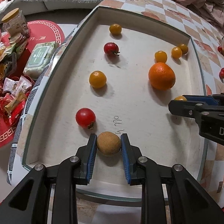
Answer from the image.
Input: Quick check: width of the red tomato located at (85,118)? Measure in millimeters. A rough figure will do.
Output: 22 millimeters
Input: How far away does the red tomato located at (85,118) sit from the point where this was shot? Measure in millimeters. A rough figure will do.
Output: 118 millimeters
